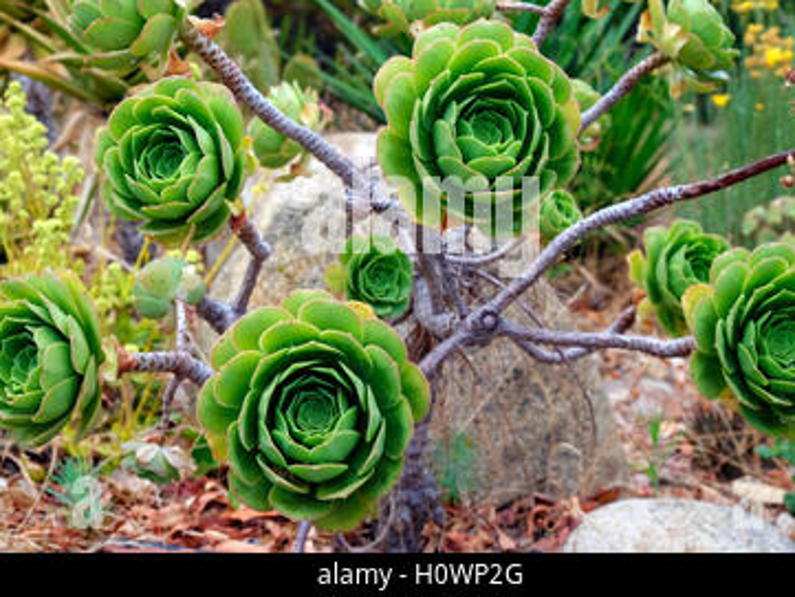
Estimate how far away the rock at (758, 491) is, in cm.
184.3
